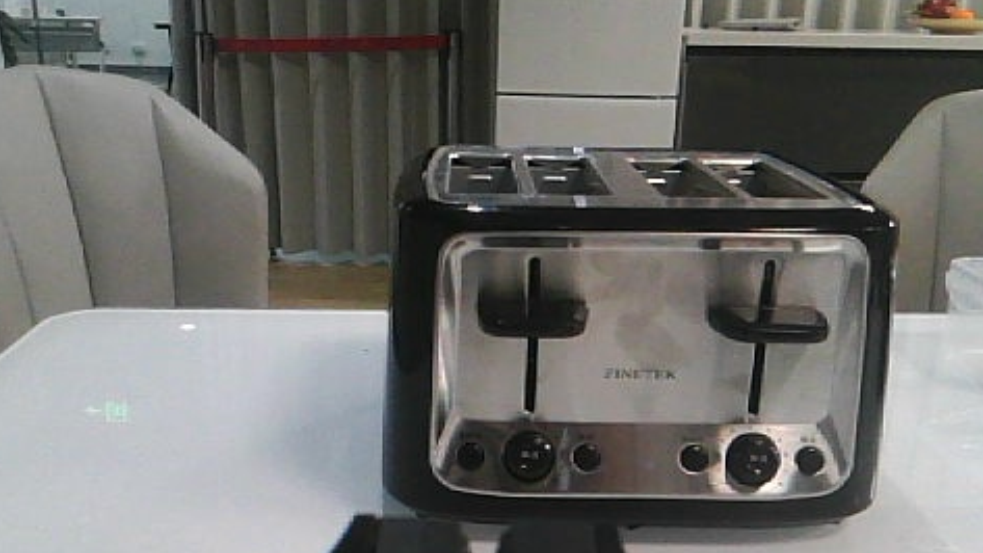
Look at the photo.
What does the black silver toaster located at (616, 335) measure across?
250 millimetres
